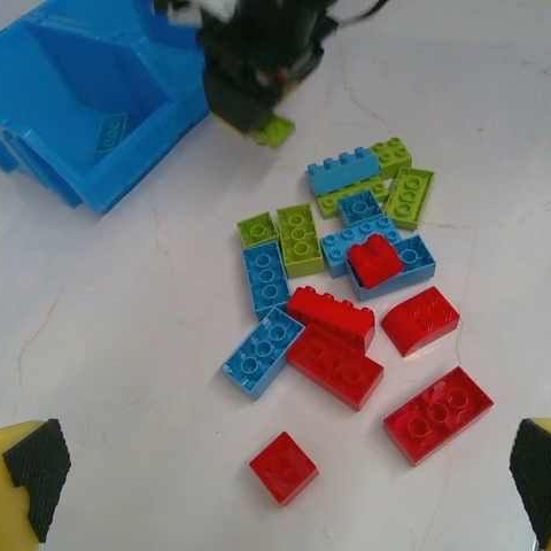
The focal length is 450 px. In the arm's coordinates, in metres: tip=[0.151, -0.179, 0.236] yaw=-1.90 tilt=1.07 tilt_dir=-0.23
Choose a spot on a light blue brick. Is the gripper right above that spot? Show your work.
Light blue brick: pixel (335, 246)
Where the gripper would land: (352, 539)
Offset right in the image ≈ 0.008 m (as if seen from straight overhead; perspective puts the point's pixel left of the landing spot)
Offset up in the image ≈ 0.212 m
Image right, in the arm's axes = (cos(yaw), sin(yaw)) = (cos(-1.90), sin(-1.90)) = (-0.323, -0.946)
Image up, in the arm's axes = (-sin(yaw), cos(yaw)) = (0.946, -0.323)
Move = offset right * image right + offset up * image up = 0.008 * (-0.323, -0.946) + 0.212 * (0.946, -0.323) = (0.198, -0.076) m
Target = tip + move = (0.151, -0.179) + (0.198, -0.076) = (0.349, -0.255) m
Length of the move = sqrt(0.198^2 + (-0.076)^2) = 0.212 m
Lined up (within 0.02 m)? 0.212 >= 0.02, so no
